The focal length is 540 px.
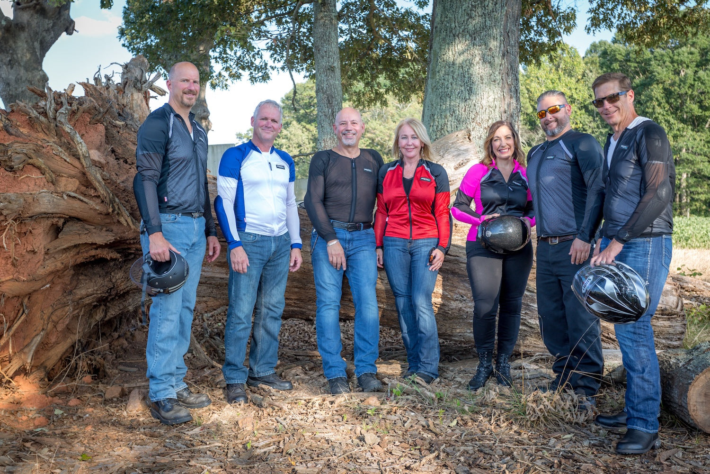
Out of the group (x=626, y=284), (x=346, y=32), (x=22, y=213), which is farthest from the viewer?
(x=346, y=32)

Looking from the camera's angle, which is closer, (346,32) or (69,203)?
(69,203)

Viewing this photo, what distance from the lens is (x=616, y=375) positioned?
14.7 feet

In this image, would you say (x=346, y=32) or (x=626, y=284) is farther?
(x=346, y=32)

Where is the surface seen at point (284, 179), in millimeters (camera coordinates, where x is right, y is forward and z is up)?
(-582, 4473, 469)

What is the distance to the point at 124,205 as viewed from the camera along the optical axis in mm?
4648

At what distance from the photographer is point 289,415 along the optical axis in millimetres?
4078

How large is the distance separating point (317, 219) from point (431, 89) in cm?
392

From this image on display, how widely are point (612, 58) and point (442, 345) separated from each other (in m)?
38.7

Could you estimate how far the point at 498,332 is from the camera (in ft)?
14.7

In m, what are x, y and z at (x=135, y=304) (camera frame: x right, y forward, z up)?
(-2.15, 5.31, -0.65)

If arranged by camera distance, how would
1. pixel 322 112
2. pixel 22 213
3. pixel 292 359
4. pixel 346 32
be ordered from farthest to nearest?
pixel 346 32
pixel 322 112
pixel 292 359
pixel 22 213

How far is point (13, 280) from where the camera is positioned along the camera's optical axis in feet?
13.4

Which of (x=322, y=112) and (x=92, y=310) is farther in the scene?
(x=322, y=112)

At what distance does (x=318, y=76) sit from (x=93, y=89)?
618cm

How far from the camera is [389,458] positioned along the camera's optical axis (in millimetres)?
3383

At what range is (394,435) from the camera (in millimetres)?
3701

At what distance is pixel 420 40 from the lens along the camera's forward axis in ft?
45.4

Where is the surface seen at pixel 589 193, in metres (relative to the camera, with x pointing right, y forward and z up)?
(1.68, 3.89, 0.31)

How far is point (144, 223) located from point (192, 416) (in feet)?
4.78

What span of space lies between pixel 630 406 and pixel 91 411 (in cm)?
386

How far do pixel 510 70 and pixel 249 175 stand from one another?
15.2ft

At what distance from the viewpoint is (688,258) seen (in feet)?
40.0
